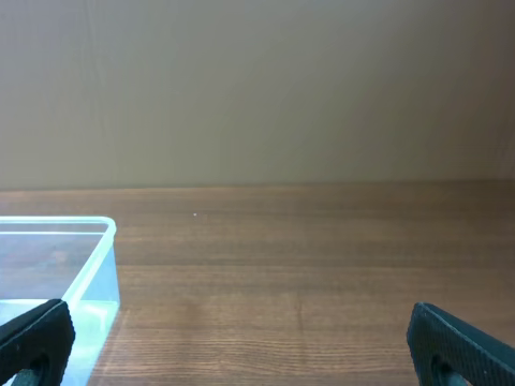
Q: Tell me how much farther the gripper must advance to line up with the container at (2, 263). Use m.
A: 0.216 m
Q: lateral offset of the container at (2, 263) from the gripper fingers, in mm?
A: Left by 245 mm
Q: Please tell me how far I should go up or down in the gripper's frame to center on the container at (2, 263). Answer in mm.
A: Down by 141 mm
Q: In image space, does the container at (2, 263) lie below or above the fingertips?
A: Above
